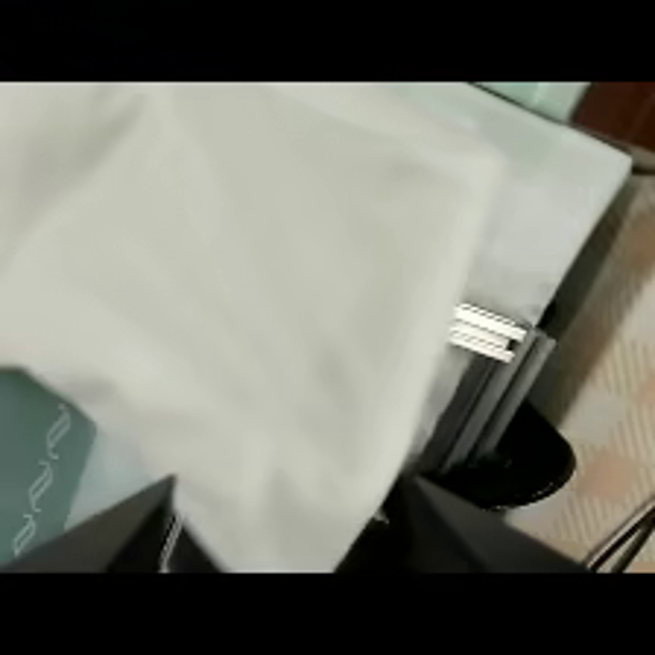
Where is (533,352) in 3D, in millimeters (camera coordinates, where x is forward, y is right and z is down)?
(419, 156, -7)

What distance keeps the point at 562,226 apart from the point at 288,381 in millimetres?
185

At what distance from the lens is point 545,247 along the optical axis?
1.299 ft

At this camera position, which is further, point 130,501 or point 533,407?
point 533,407

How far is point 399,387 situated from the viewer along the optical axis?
1.347 feet

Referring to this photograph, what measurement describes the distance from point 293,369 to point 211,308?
0.204 ft

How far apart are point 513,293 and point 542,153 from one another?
8.1 cm

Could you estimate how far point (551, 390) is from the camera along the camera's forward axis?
1.452 ft

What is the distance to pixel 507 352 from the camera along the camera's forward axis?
0.414 meters

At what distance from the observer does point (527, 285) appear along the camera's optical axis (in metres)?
0.403

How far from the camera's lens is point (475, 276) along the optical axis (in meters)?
0.396

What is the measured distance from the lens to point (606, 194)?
1.274ft

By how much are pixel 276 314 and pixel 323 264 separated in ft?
0.128

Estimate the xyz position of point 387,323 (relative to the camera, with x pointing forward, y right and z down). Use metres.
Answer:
(0.397, 0.061, -0.024)

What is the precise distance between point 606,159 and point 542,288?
7.9 cm

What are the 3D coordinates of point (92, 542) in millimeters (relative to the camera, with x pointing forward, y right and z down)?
(144, -41, 38)

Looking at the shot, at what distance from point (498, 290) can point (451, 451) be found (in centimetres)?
10.9

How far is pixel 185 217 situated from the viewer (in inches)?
14.26

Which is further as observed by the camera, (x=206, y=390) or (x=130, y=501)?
(x=206, y=390)

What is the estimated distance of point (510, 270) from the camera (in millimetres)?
398
